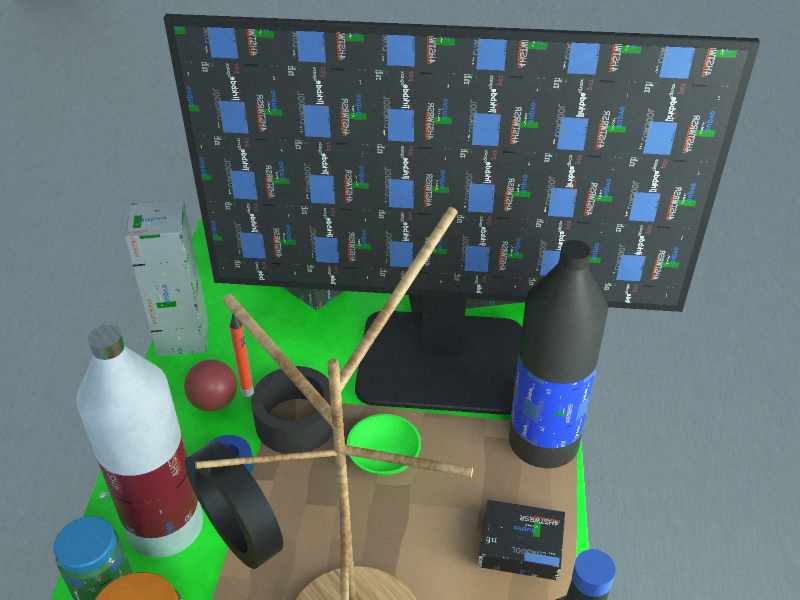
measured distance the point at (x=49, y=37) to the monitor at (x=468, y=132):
2865 millimetres.
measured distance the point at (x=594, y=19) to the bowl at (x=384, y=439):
2735 millimetres.
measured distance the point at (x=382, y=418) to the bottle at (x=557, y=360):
262 millimetres.
